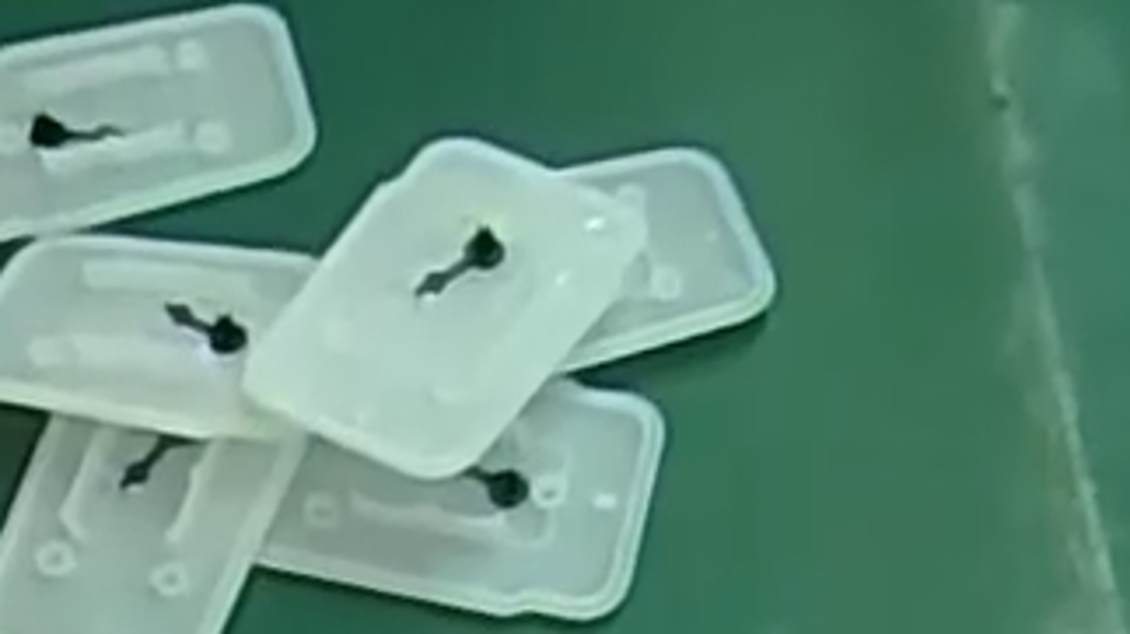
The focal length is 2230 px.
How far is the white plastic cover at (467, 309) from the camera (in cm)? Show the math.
Opposite edges: (558, 168), (342, 450)
Physical size ~ 5.8 cm
Apparent size = sqrt((558 - 342)**2 + (450 - 168)**2) = 355 px
Distance from the camera = focal length * physical size / apparent size = 2230 * 5.8 / 355 = 36.4 cm
